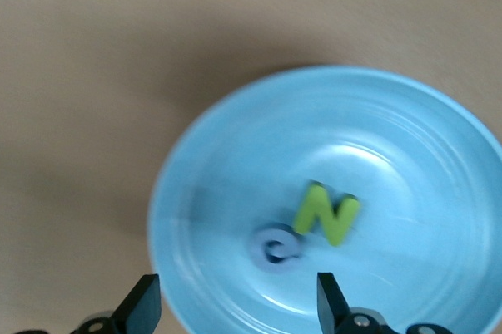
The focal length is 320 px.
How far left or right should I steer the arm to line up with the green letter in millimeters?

right: 44 mm

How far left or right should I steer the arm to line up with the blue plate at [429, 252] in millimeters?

right: 110 mm

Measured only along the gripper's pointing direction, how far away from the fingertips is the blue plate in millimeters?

around 22 mm

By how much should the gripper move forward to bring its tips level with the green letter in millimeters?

around 22 mm

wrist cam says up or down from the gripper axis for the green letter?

up

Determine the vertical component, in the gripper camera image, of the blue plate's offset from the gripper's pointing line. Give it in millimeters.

up: 7 mm

